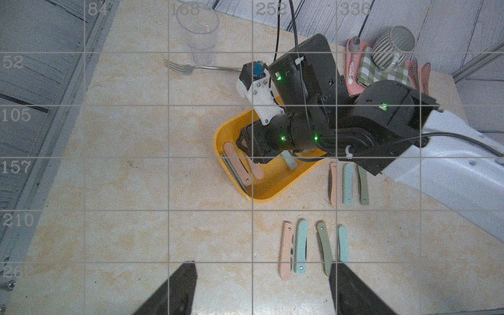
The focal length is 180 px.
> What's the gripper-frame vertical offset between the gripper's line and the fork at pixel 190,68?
up by 8.8 cm
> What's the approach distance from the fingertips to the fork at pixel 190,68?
40.6 cm
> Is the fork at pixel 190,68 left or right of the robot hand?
left
